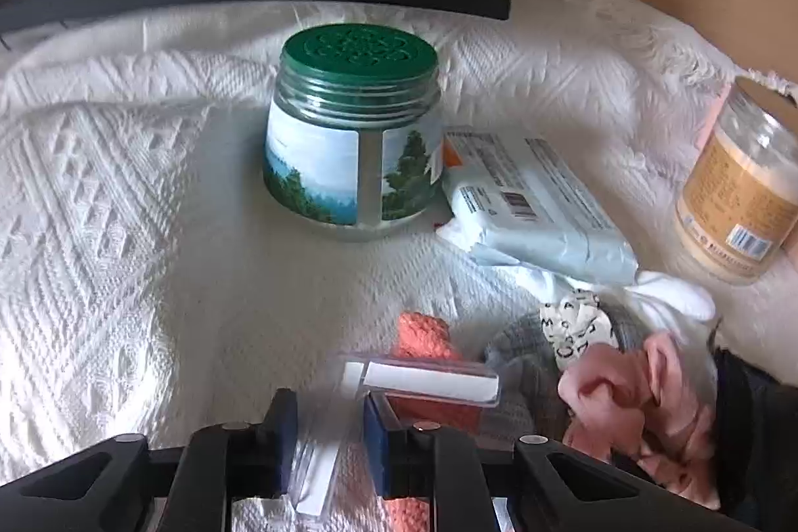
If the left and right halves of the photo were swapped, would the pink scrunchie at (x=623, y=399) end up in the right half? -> no
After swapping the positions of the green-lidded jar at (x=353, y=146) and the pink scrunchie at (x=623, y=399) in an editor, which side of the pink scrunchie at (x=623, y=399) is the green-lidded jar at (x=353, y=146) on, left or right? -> right
